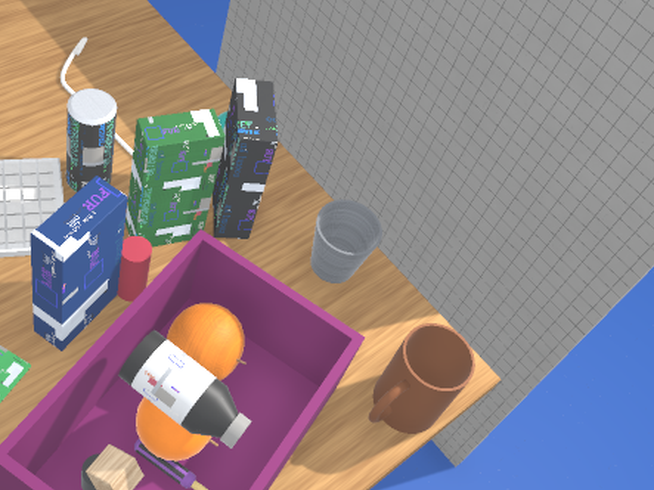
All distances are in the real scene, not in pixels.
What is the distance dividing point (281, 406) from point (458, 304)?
66.1cm

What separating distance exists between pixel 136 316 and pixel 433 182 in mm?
721

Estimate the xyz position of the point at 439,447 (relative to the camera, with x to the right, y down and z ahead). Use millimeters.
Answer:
(223, 403, 1796)

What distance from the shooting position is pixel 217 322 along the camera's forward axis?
2.893ft

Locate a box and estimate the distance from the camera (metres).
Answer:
(173, 174), 0.917 metres

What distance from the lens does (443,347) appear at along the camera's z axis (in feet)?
3.116

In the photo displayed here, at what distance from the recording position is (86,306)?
0.905 metres

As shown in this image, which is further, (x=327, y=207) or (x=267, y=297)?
(x=327, y=207)

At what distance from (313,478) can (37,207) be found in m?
0.428

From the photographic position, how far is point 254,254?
1.048m

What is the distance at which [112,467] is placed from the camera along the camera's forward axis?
2.615 feet

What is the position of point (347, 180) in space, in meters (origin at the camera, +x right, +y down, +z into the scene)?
(0.038, -0.118, 1.620)

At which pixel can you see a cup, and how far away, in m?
[347, 235], 1.062 m

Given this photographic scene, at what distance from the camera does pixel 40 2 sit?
1197mm

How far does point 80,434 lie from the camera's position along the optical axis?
0.874 metres

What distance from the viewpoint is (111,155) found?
1.002m

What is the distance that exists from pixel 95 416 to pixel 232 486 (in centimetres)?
15.4

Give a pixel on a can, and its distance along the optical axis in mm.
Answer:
[90, 136], 948 mm
